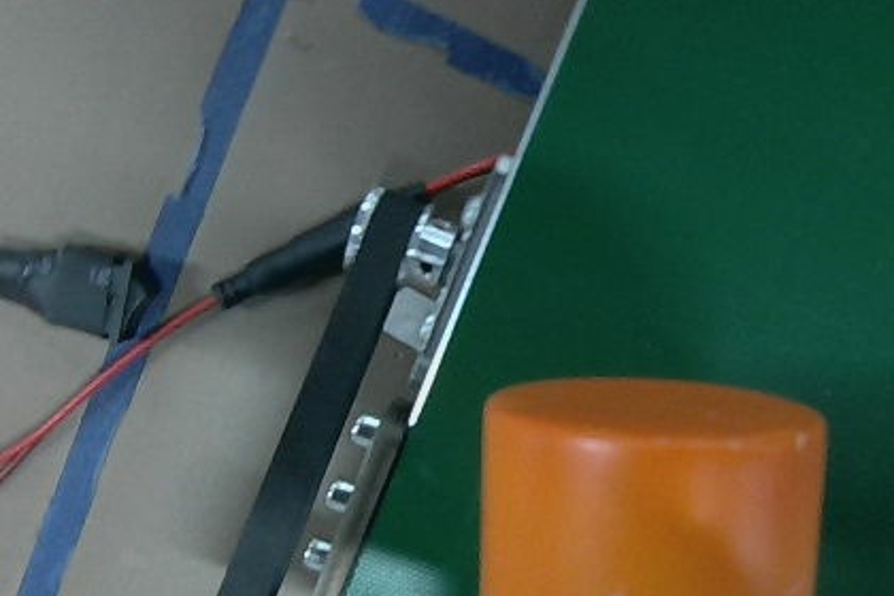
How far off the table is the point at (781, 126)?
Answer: around 7.3 centimetres
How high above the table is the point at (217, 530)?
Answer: around 0.0 centimetres
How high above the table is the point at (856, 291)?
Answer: around 7.3 centimetres
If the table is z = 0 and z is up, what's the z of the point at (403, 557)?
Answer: around 7.2 centimetres
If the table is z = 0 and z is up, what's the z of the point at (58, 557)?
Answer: around 0.0 centimetres
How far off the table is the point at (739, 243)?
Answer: around 7.3 centimetres
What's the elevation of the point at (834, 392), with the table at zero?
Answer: around 7.3 centimetres
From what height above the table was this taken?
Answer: around 26.9 centimetres
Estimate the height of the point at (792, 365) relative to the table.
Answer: around 7.3 centimetres
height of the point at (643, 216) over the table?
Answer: around 7.3 centimetres
